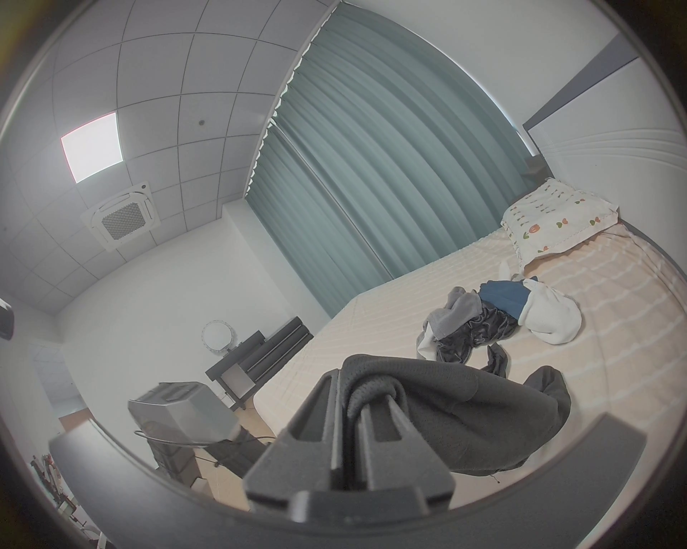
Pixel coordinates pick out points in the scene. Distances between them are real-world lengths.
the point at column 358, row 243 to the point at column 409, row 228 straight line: 66 centimetres
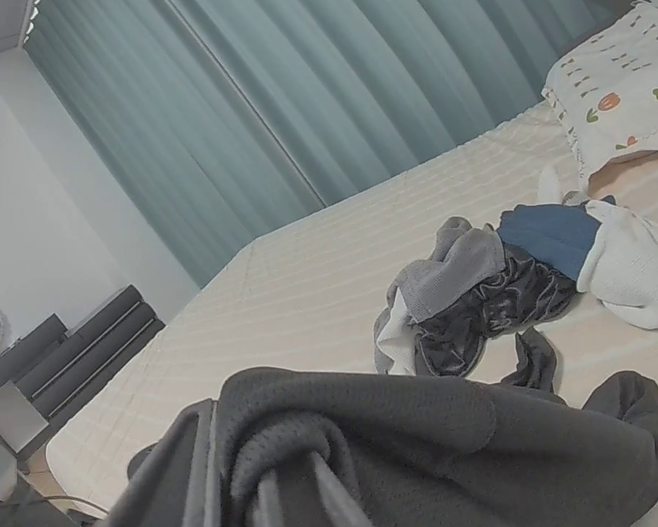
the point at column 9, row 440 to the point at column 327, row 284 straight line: 284 centimetres
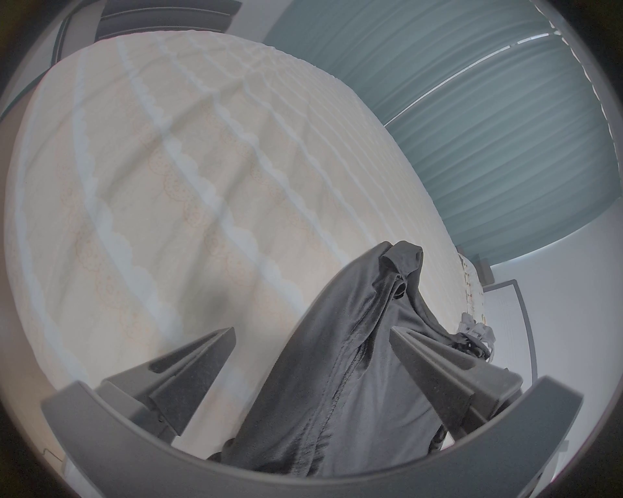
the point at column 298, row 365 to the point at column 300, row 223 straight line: 12 centimetres
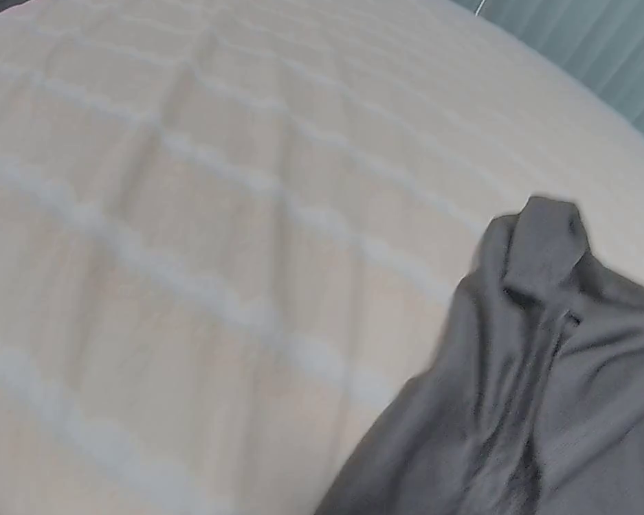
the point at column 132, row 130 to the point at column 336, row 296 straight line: 17 centimetres
